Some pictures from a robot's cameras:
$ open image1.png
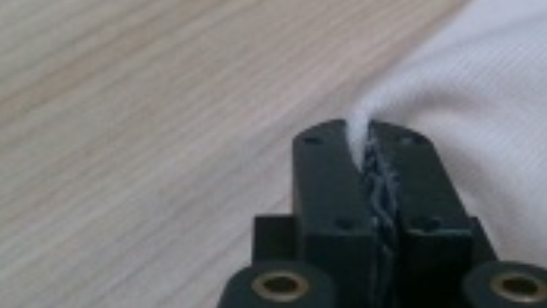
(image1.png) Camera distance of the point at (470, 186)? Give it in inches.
The point at (470, 186) has a depth from the camera of 4.3 in.
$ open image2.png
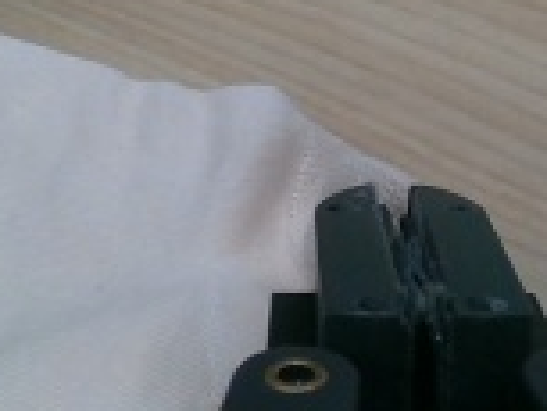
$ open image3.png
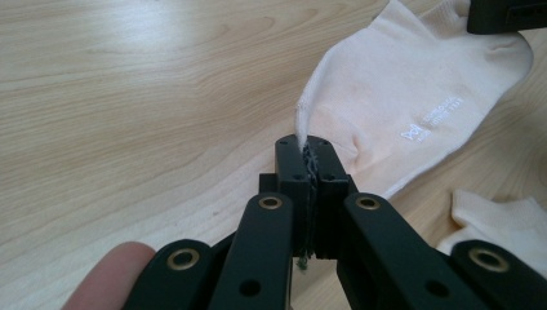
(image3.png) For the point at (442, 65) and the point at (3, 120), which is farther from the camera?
From the camera's viewpoint, the farther of the point at (442, 65) and the point at (3, 120) is the point at (442, 65).
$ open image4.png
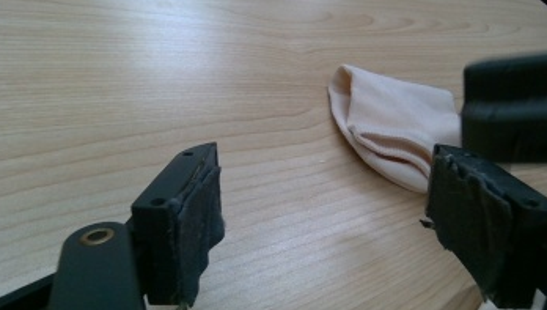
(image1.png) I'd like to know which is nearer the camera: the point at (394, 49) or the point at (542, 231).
Between the point at (394, 49) and the point at (542, 231), the lens is nearest to the point at (542, 231).
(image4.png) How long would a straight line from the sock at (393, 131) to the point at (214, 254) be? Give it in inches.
In the real scene, the sock at (393, 131) and the point at (214, 254) are separated by 4.5 in, point to point.
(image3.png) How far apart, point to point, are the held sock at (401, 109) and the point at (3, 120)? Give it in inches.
Straight-line distance, the held sock at (401, 109) to the point at (3, 120): 8.1 in.
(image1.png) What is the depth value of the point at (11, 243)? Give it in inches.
The point at (11, 243) lies at roughly 4.5 in from the camera.
